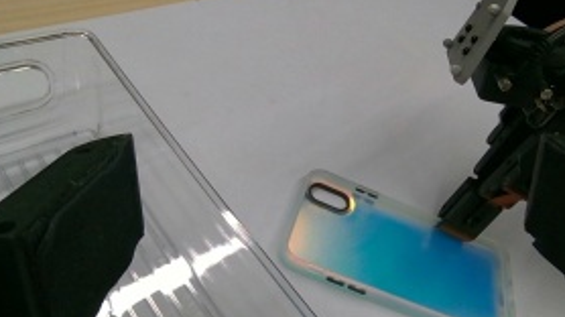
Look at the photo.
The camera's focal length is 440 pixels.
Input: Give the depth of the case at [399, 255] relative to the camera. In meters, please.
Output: Looking through the camera, the case at [399, 255] is about 0.278 m away.
